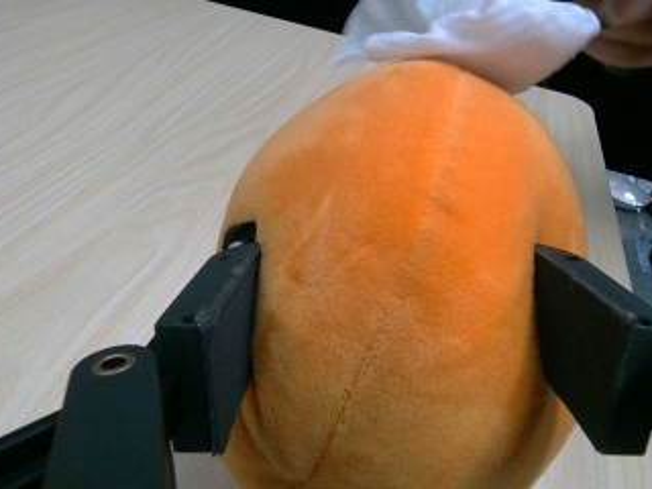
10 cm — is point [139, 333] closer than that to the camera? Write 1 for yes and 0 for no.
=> 0
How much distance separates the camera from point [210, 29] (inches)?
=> 17 in
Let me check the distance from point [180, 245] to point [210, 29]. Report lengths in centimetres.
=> 29 cm
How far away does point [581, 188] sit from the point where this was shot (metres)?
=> 0.29 m
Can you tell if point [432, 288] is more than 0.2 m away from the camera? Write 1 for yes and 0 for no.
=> 0
